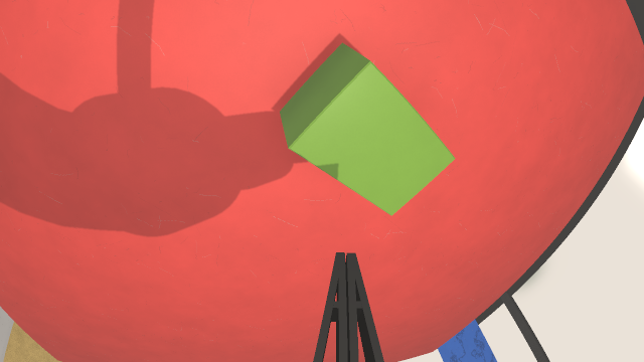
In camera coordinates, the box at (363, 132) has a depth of 154 mm.
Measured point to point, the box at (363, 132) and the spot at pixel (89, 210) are 241 mm apart.
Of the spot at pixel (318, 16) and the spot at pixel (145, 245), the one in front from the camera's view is the spot at pixel (318, 16).
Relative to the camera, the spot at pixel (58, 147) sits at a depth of 155 mm.
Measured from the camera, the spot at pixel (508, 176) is 295 mm away.
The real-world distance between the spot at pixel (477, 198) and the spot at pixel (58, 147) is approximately 418 mm.
